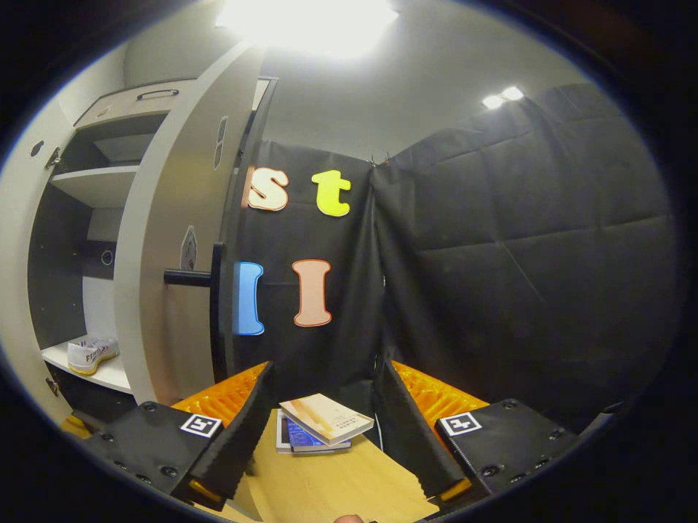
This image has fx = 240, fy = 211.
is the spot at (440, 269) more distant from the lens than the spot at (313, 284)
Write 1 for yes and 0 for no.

0

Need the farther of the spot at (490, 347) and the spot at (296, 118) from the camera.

The spot at (296, 118)

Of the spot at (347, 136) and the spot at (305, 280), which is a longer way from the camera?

The spot at (347, 136)

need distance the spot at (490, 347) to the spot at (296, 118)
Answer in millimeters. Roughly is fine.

1427 millimeters

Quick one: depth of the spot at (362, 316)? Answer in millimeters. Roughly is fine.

996 millimeters

